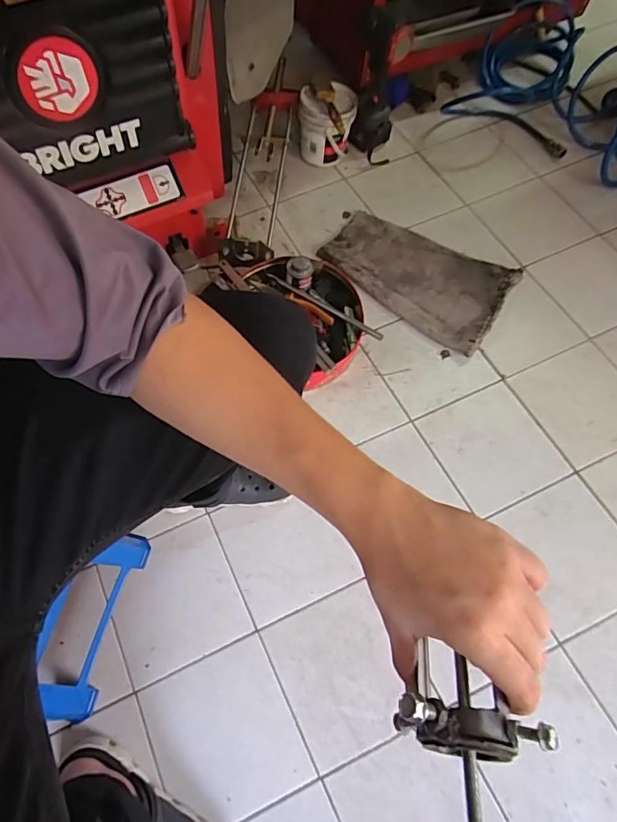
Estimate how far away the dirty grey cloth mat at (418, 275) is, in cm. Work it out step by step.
Edges: (343, 225), (496, 318)
Actual span: about 36.7 cm
Apparent span = sqrt((496 - 343)^2 + (318 - 225)^2) = 179 px
Focal length: about 470 px
Depth = focal length * actual span / apparent span = 470 * 36.7 / 179 = 96.4 cm
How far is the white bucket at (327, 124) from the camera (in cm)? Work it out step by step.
Edges: (329, 82), (329, 166)
Actual span: about 19.0 cm
Apparent span = 166 - 82 = 84 px
Depth = focal length * actual span / apparent span = 470 * 19.0 / 84 = 106.3 cm
